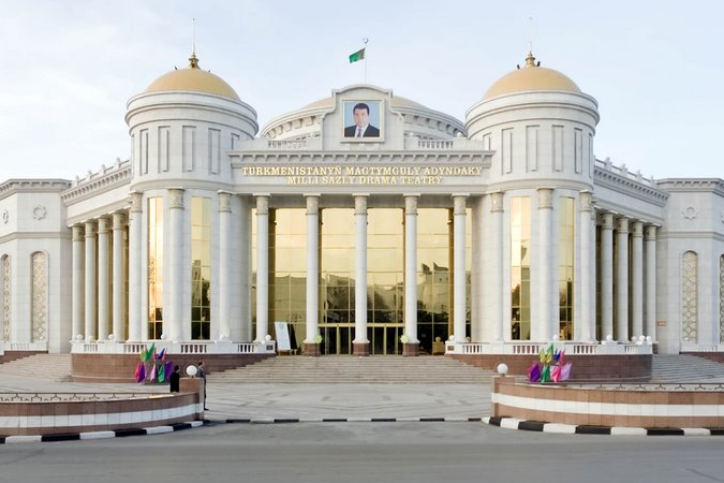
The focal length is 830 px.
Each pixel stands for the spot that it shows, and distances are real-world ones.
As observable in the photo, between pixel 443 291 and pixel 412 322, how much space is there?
3.77 metres

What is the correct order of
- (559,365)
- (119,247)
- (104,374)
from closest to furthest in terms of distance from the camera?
(559,365)
(104,374)
(119,247)

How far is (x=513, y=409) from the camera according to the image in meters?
21.4

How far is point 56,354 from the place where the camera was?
54.3m

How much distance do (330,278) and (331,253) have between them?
1.51 meters

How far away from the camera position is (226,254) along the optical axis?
149ft

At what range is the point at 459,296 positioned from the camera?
4650 cm

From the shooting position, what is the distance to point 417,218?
4999 cm

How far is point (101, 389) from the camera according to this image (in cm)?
3596

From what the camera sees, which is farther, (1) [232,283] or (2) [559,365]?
(1) [232,283]

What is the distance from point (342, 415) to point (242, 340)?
2391cm

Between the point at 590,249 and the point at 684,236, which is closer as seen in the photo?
the point at 590,249

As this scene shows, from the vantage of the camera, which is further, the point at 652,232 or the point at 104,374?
the point at 652,232

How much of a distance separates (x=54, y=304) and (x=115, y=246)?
917 cm

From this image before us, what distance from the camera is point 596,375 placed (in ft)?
139

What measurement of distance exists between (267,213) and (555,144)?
16793 mm

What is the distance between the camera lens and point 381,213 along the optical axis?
50.5 m

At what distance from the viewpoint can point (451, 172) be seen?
46.6m

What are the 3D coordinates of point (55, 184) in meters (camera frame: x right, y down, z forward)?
(-21.63, -4.05, 58.01)

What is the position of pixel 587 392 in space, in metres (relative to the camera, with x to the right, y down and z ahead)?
(5.38, 3.60, 19.89)

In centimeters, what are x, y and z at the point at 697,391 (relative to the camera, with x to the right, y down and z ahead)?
(783, 348, 1941)

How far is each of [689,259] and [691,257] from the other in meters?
0.21

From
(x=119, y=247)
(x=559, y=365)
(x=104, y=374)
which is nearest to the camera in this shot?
(x=559, y=365)
